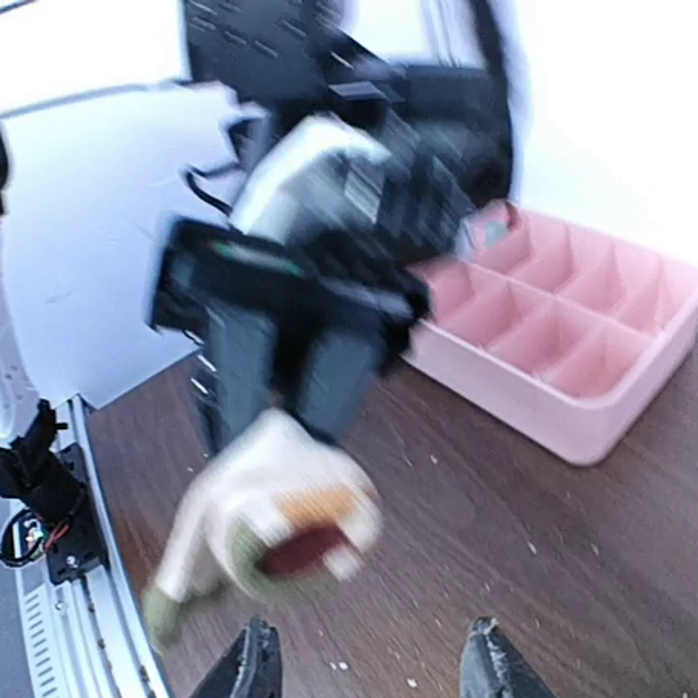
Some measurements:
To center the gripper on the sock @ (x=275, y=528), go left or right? left
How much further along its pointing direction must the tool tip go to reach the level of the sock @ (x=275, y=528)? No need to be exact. roughly 2 cm
